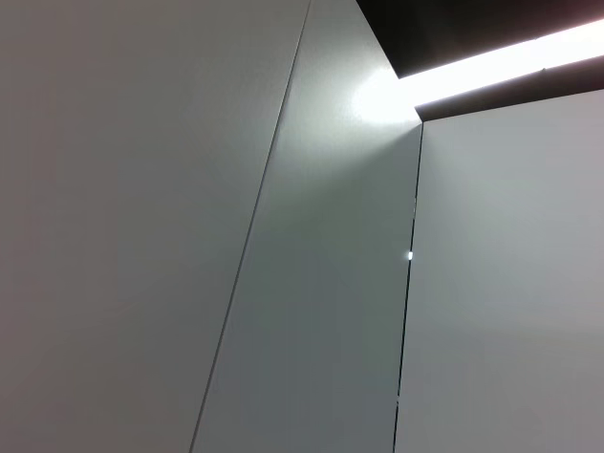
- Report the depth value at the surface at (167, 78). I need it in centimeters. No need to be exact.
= 52
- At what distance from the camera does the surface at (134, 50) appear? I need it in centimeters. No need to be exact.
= 49
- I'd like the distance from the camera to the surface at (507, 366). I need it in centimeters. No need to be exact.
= 80
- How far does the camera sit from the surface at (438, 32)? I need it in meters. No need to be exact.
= 2.86
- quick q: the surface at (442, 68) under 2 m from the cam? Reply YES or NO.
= NO
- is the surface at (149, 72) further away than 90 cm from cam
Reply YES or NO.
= NO
